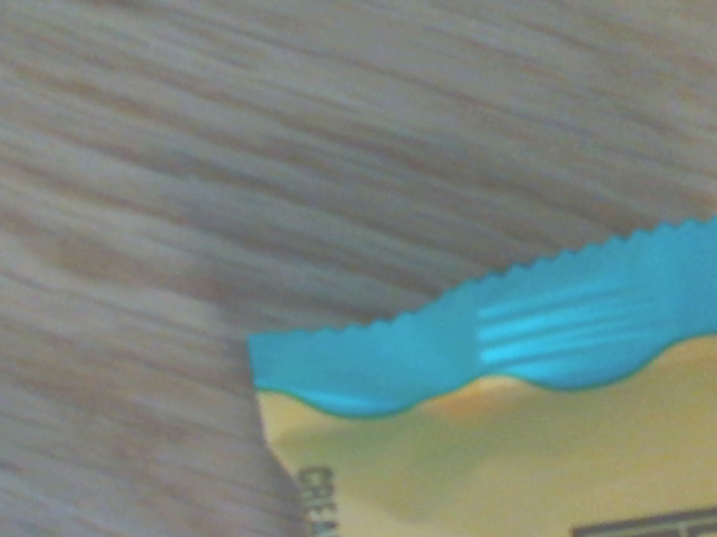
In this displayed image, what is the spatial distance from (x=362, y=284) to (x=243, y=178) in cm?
1.9

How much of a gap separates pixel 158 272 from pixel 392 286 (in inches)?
1.09

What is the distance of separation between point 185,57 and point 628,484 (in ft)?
0.232

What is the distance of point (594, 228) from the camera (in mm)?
162

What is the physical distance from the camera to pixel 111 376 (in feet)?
0.526

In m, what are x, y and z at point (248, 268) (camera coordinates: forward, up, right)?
(0.161, 0.000, -0.013)

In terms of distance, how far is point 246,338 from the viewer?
0.528ft

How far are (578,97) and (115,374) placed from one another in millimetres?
63

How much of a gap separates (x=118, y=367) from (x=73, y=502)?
0.056 ft

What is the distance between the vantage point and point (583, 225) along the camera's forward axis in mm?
162

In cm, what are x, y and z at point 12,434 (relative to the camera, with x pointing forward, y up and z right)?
(16.0, -2.0, -4.1)

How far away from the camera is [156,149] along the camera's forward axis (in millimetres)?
162

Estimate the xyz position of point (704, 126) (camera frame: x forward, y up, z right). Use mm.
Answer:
(161, 16, 40)

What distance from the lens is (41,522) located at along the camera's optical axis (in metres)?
0.160

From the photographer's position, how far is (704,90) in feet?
0.529

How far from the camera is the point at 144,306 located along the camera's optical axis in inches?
6.33

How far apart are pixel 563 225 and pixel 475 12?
0.027 metres

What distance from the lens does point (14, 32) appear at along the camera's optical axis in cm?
16.2
